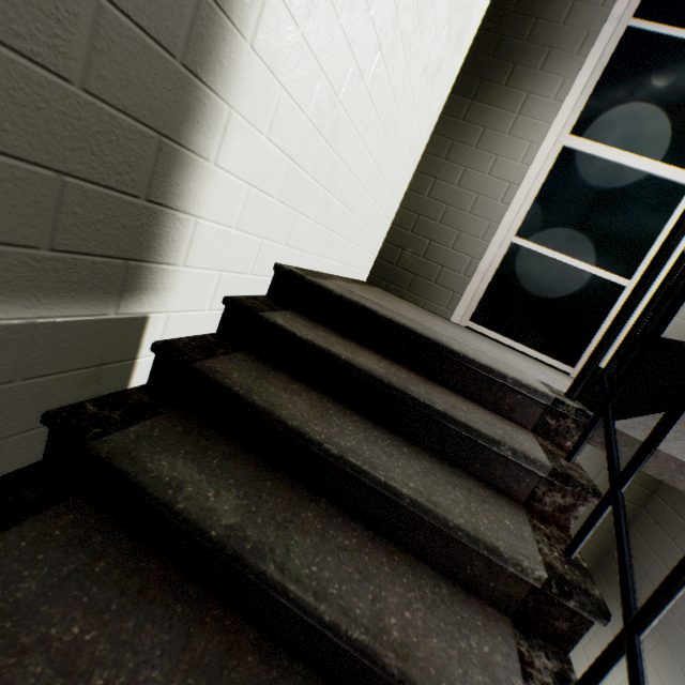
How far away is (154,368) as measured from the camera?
3.98 ft

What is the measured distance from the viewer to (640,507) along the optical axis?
2900 millimetres

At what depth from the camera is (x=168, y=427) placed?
1.07 m

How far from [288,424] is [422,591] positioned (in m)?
0.57

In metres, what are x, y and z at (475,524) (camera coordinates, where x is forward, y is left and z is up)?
(0.95, -0.37, -0.51)

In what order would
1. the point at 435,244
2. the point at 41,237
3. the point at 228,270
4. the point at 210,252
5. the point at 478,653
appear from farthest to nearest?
the point at 435,244 > the point at 228,270 > the point at 210,252 > the point at 478,653 > the point at 41,237

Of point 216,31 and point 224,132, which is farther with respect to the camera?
point 224,132

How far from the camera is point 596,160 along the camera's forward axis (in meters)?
2.86

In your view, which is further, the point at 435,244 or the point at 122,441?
the point at 435,244

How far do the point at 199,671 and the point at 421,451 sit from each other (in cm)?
84

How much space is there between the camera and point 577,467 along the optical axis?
1.23 meters

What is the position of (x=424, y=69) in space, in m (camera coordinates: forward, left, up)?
(2.21, -0.53, 1.77)

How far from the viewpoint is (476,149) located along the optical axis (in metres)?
2.95

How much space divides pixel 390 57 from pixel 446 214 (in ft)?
5.07

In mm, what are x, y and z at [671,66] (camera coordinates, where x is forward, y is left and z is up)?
(2646, -2543, 2130)

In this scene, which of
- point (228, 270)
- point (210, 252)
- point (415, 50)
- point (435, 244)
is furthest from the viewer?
point (435, 244)

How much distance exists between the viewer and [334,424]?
1152 millimetres

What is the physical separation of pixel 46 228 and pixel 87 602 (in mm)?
802

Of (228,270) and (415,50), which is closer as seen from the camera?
(228,270)

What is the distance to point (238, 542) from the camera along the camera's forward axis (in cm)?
80

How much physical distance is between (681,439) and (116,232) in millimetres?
1759

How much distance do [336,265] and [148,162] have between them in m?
1.64

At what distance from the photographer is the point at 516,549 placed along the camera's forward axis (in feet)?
3.03
